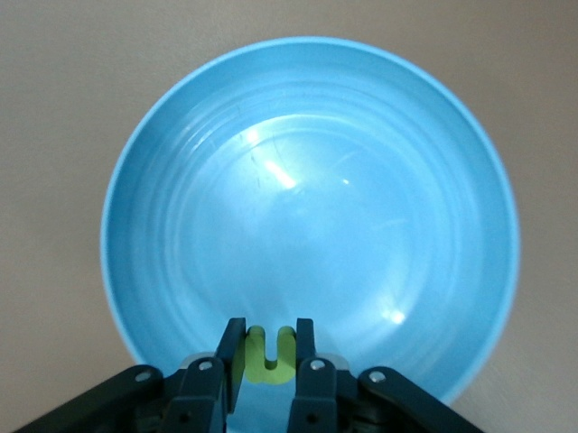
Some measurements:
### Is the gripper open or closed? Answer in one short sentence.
The gripper is closed on a small yellow-green piece.

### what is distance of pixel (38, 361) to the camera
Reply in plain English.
Roughly 7.9 inches.

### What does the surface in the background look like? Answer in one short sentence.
It is a plain, smooth greyish-brown surface.

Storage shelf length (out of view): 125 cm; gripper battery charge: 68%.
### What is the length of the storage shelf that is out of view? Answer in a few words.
125 cm

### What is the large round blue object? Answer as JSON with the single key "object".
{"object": "plate"}

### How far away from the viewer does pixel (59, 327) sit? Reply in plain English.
I'd estimate 7.9 inches.

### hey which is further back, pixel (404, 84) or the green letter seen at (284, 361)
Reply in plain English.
Pixel (404, 84) is the more distant one.

